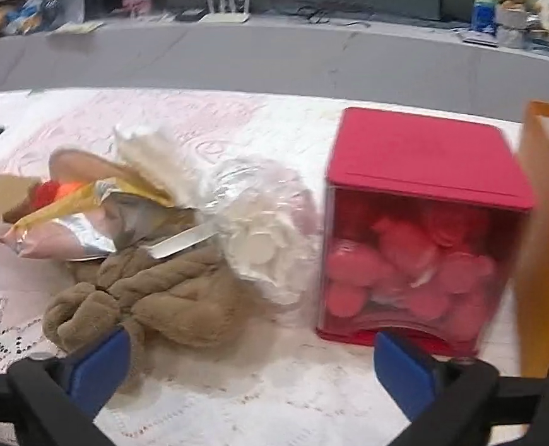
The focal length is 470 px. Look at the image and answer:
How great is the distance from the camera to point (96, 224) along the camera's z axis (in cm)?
30.5

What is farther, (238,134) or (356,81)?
(356,81)

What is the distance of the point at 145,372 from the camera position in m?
0.274

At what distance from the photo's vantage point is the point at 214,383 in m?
0.267

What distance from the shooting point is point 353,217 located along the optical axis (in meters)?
0.254

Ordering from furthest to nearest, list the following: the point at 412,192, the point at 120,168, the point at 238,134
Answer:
the point at 238,134
the point at 120,168
the point at 412,192

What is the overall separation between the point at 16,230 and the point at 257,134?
0.331 metres

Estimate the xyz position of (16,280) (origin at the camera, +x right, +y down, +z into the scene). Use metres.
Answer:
(-0.196, 0.044, 0.322)

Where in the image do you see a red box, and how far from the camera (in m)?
[425, 168], 0.250 m

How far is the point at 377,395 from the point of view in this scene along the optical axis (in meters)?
0.258

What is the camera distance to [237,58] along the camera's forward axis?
1821 millimetres

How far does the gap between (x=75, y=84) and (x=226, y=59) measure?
2.573 ft

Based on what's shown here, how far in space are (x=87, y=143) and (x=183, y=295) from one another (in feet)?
1.203

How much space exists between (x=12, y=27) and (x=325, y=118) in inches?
85.00

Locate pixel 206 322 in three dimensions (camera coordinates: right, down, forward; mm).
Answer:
(-38, 56, 262)

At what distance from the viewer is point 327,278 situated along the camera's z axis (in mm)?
274

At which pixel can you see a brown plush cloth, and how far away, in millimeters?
[160,295], 272 millimeters

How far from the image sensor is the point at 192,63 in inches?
73.90

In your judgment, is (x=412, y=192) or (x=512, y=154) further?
(x=512, y=154)
